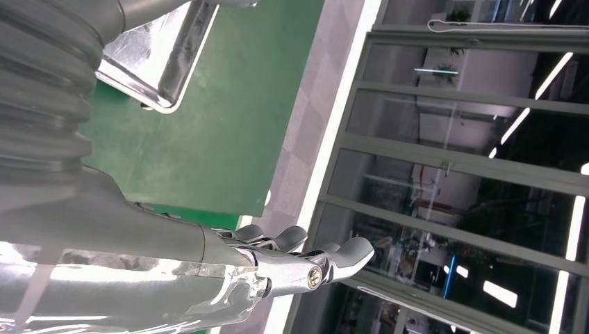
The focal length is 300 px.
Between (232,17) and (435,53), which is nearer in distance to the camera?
(232,17)

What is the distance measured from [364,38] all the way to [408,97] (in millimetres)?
685

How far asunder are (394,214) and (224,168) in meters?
2.205

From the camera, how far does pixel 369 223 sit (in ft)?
8.437

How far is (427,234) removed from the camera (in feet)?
7.819

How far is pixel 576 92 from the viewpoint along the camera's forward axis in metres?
2.185

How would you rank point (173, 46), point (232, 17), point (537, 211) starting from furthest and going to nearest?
point (537, 211) → point (232, 17) → point (173, 46)

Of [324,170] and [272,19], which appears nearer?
[272,19]

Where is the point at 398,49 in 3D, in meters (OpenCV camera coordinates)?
(0.989, -1.144, 2.819)

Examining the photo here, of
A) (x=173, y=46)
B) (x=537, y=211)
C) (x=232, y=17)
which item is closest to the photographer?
(x=173, y=46)

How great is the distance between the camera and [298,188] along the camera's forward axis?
2335 mm

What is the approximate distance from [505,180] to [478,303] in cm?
92.7

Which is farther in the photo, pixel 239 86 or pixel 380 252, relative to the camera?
pixel 380 252

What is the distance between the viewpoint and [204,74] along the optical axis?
0.460 metres

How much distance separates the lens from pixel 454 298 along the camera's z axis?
87.42 inches

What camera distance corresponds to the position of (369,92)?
111.58 inches

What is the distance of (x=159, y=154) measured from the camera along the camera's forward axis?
42.0 centimetres

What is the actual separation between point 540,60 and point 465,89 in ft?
1.784

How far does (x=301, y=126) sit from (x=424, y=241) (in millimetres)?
1352

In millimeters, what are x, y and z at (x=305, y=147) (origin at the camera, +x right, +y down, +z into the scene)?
(86, -168, 2283)

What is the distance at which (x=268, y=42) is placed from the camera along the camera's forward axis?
22.53 inches

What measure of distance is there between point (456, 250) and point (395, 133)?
108.1 cm

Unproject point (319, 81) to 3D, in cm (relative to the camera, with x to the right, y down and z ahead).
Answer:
(18.9, -66.4, 223.7)
